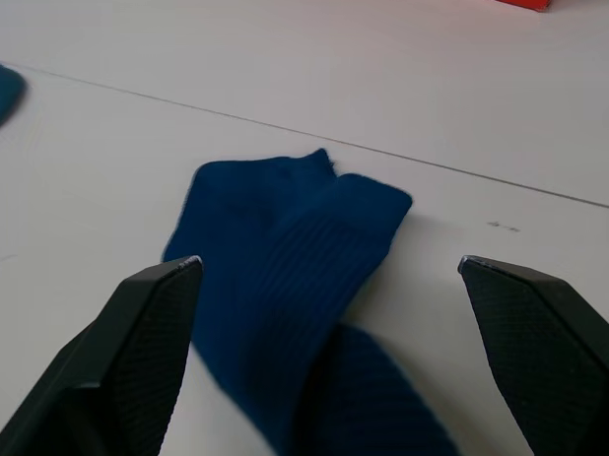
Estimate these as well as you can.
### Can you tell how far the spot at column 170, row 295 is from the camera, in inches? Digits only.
3.1

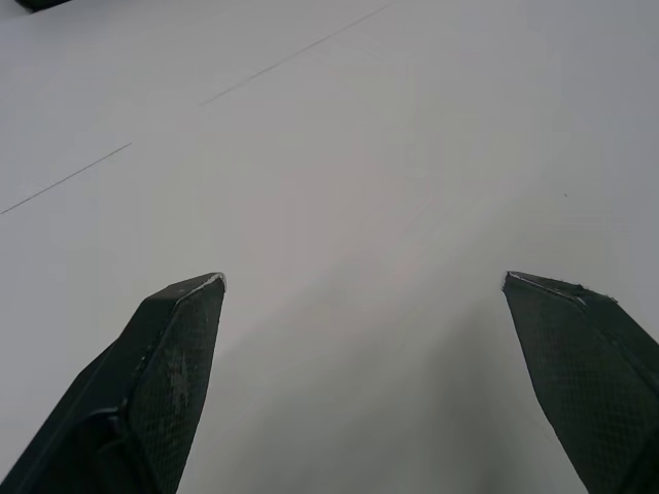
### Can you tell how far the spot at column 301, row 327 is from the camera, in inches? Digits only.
5.0

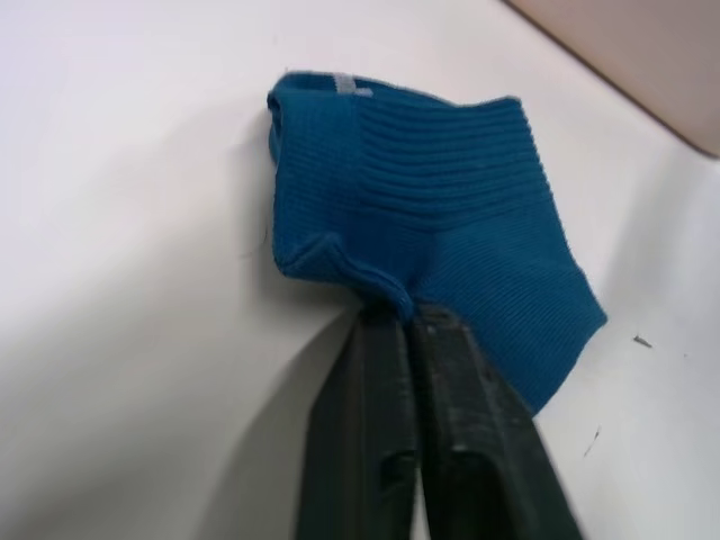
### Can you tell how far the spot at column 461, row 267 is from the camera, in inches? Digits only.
4.1

